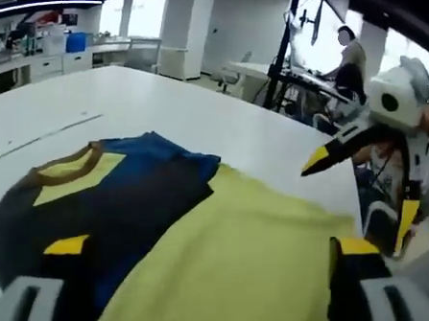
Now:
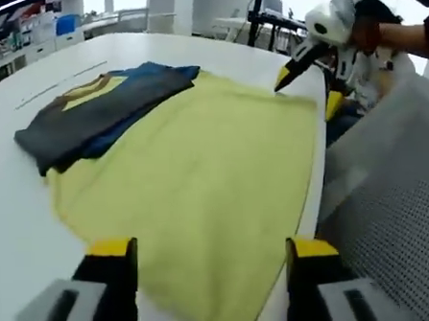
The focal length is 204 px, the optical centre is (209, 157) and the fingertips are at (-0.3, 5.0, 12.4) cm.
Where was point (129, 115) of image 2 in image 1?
[126, 250]
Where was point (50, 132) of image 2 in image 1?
[17, 244]
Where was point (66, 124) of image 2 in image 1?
[37, 237]
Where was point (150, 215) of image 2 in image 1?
out of view
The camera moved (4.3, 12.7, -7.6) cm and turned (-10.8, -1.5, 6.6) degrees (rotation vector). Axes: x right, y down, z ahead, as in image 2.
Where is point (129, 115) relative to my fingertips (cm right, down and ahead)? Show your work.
Same point in image 1: (126, 250)
Lens distortion: too large to triangulate
Estimated depth ≈ 26.6 cm
Right of the camera ≈ -11.3 cm
Down from the camera ≈ -5.9 cm
From the fingertips = (right, down, depth) - fingertips = (-11.3, -5.9, 26.6) - (-0.3, 5.0, 12.4) = (-11.0, -10.9, 14.2) cm
Between the fingers? no
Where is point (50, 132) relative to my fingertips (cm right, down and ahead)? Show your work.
Same point in image 1: (17, 244)
Lens distortion: too large to triangulate
Estimated depth ≈ 22.9 cm
Right of the camera ≈ -23.4 cm
Down from the camera ≈ -3.6 cm
From the fingertips = (right, down, depth) - fingertips = (-23.4, -3.6, 22.9) - (-0.3, 5.0, 12.4) = (-23.1, -8.6, 10.5) cm
Between the fingers? no
